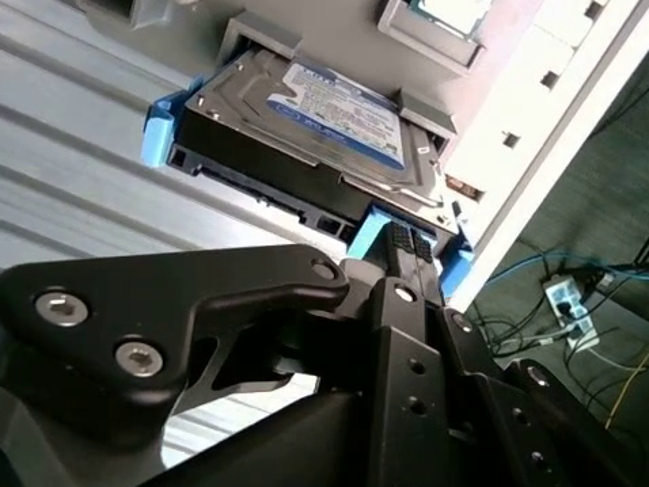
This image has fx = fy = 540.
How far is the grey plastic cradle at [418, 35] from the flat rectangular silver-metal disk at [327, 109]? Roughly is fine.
90 mm
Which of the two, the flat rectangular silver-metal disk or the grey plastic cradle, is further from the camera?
the grey plastic cradle
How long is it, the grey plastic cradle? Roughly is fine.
55 mm
